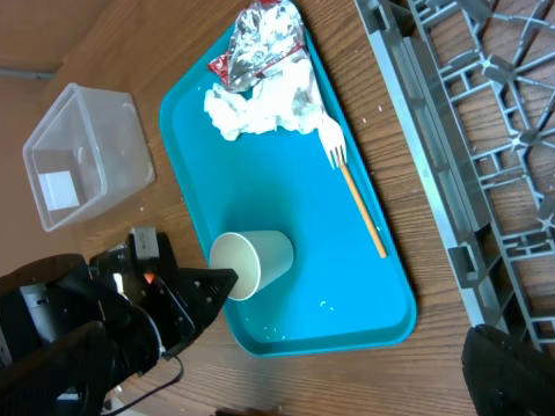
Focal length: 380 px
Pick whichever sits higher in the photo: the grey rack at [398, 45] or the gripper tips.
The grey rack at [398, 45] is higher in the photo.
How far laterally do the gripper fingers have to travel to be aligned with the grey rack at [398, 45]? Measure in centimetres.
Roughly 8.1 centimetres to the right.
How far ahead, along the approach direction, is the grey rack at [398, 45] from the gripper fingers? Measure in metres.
0.235 metres forward.
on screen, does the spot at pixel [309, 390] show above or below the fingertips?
The spot at pixel [309, 390] appears below the fingertips in the shot.
